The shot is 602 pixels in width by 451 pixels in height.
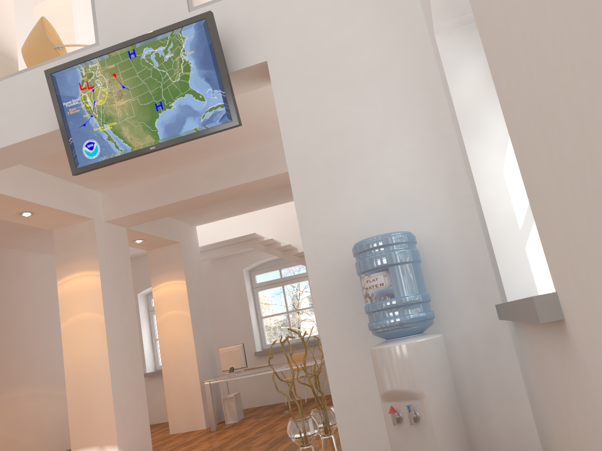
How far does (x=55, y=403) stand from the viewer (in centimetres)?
878

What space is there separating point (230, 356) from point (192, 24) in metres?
5.75

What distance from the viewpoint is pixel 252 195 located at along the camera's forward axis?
8.29 meters

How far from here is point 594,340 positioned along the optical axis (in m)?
1.25

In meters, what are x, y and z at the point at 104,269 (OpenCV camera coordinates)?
(-2.47, 0.55, 6.57)

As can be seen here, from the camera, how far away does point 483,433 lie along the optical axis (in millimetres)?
2978

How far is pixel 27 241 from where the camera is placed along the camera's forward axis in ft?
27.5

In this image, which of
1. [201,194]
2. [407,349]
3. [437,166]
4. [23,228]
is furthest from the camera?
[23,228]

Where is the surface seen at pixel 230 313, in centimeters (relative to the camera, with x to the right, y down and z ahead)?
(-139, 174, 1031)

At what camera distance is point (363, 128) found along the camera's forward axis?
3471mm

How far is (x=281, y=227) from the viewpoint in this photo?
10321 mm

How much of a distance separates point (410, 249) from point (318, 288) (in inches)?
29.3

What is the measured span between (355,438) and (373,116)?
2.05 metres

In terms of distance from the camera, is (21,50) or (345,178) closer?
(345,178)

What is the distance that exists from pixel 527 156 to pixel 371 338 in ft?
6.54

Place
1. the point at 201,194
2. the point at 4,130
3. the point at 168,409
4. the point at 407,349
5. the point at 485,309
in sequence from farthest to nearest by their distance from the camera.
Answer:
the point at 168,409
the point at 201,194
the point at 4,130
the point at 485,309
the point at 407,349

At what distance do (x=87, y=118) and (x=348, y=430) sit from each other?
2.88 metres

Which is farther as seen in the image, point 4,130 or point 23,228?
point 23,228

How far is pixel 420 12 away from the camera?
138 inches

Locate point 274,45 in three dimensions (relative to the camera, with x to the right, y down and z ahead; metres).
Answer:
(-0.19, -1.30, 3.76)

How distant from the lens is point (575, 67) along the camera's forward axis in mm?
922

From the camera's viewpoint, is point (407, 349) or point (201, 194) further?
point (201, 194)

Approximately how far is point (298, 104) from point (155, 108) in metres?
1.05
